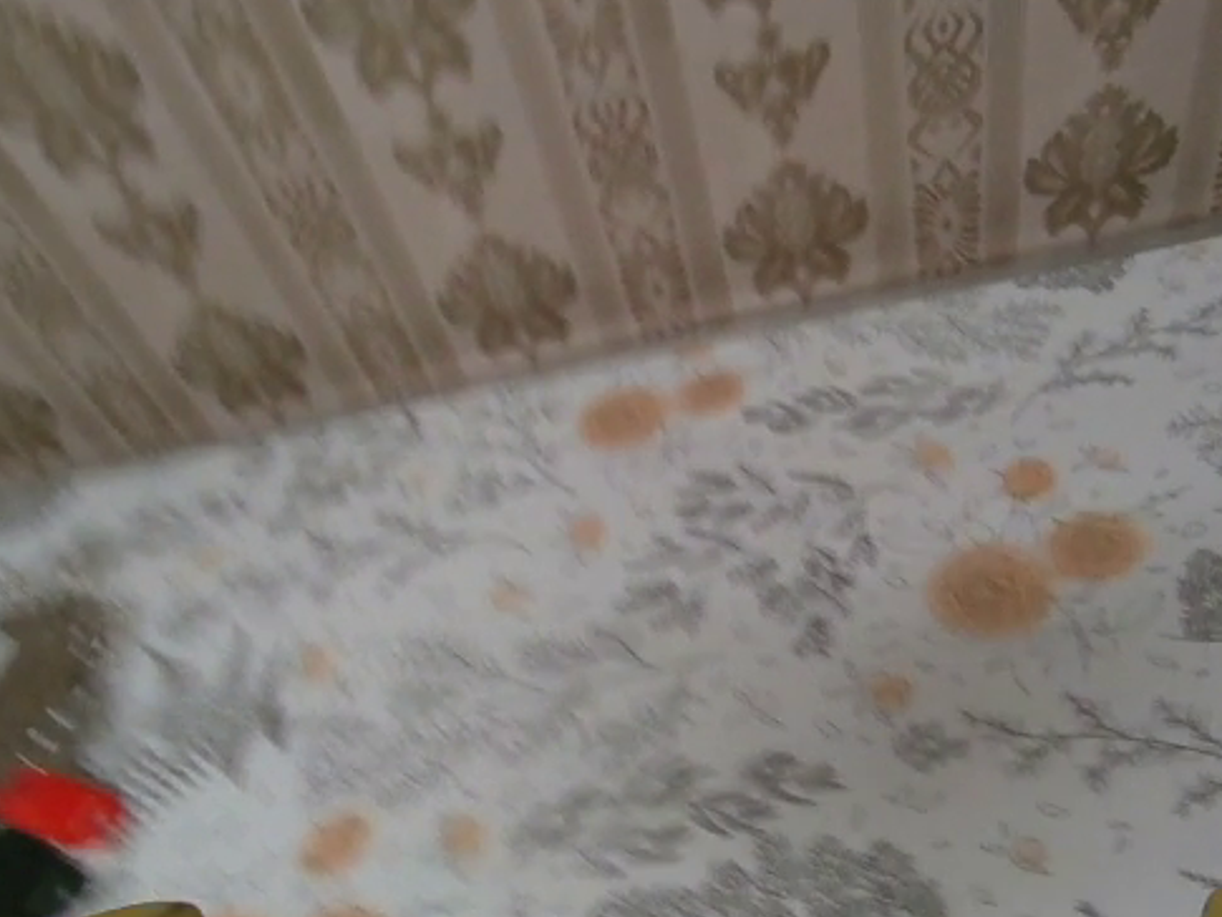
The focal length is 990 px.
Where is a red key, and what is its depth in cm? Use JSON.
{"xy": [56, 807], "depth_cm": 34.6}
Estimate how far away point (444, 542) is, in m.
0.410
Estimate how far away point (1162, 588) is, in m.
0.326
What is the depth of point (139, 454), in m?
0.526
